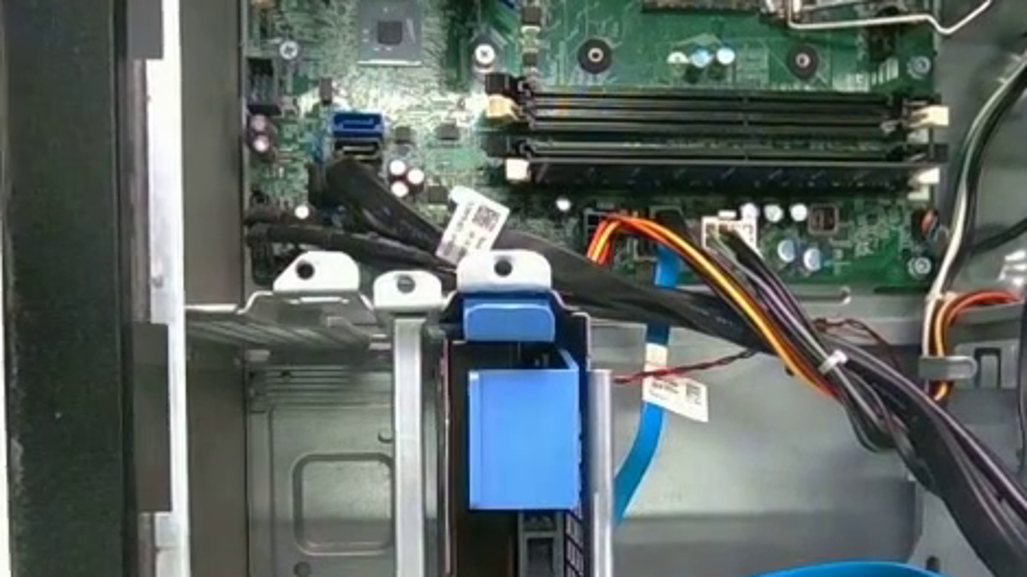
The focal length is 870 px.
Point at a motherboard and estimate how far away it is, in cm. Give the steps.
Pixel: (558, 44)
Endpoints: (245, 79), (931, 79)
Span in pixels = 931 - 245 = 686 px
Physical span ≈ 24.3 cm
Depth = focal length * physical span / span in pixels = 870 * 24.3 / 686 = 30.8 cm
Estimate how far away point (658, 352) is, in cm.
26.5
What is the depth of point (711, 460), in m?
0.330
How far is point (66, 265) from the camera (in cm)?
13.9
